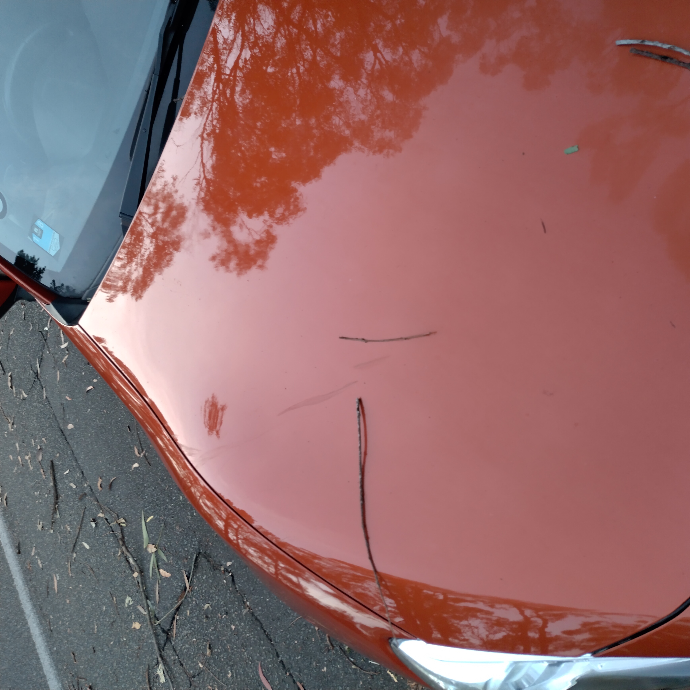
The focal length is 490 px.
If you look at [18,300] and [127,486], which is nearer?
[127,486]

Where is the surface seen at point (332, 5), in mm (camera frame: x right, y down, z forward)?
(-39, -1066, 1538)

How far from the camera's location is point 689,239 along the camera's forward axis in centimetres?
128

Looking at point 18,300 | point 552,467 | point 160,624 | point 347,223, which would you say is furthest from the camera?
point 18,300

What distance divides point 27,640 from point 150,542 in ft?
2.90

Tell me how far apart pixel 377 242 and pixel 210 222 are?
533 mm

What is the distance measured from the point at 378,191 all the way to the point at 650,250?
75 cm

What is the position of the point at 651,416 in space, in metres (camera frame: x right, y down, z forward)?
(0.76, 0.18, 1.22)

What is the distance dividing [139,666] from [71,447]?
118 cm

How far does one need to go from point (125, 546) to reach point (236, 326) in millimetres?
1667

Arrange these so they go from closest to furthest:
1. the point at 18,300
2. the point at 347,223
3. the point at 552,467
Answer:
the point at 552,467 → the point at 347,223 → the point at 18,300

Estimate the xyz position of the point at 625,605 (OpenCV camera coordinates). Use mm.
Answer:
(657, 611, 1148)

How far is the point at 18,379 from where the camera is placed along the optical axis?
3.01 metres

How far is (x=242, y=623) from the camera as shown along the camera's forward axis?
2.19m

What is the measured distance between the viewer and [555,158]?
4.51 feet

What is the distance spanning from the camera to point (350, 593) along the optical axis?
130 cm

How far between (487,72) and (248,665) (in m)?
2.44

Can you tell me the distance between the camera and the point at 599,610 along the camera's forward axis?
1.16 m

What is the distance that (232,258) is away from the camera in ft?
4.93

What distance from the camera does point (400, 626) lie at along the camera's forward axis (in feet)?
4.22

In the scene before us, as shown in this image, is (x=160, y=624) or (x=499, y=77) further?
(x=160, y=624)

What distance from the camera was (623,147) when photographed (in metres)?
1.34
